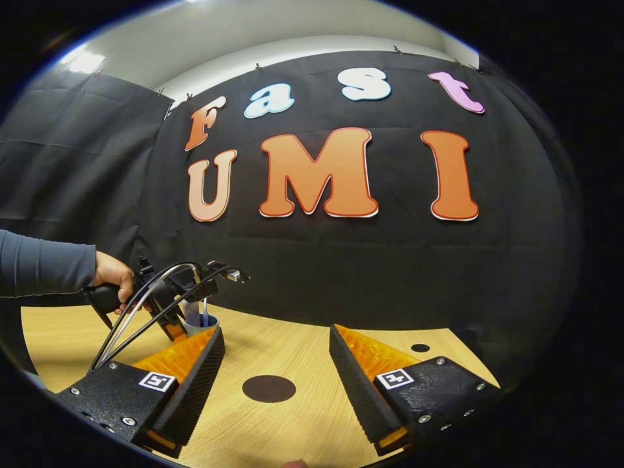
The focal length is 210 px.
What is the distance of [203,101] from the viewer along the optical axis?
0.79 metres

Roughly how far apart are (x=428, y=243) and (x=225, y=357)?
1.957 ft

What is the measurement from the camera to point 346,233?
0.58m

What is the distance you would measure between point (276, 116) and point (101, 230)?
1.00m

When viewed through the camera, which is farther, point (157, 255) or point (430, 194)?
point (157, 255)

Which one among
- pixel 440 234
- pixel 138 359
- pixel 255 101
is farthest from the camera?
pixel 255 101

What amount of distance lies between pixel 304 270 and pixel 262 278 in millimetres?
153

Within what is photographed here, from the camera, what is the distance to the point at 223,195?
702 mm

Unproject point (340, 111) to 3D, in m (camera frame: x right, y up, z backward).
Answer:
(0.116, 0.449, -0.567)

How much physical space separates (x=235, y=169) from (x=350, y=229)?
1.539 ft

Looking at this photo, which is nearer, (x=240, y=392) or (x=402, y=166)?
(x=240, y=392)

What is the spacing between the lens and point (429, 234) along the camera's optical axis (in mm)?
503

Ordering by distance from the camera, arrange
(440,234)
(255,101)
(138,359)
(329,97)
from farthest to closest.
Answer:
(255,101), (329,97), (440,234), (138,359)

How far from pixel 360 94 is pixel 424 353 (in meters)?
0.89

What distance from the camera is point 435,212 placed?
491mm

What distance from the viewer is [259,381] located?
0.945 ft

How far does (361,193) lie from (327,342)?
0.47 meters

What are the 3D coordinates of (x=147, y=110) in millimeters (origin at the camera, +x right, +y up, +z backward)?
(-886, 842, -706)

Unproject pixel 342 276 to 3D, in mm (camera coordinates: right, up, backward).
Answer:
(91, -138, -590)

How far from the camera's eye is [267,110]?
659 millimetres

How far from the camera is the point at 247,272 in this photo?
0.68 metres

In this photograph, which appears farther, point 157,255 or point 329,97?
point 157,255

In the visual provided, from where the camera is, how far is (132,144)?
0.68 metres
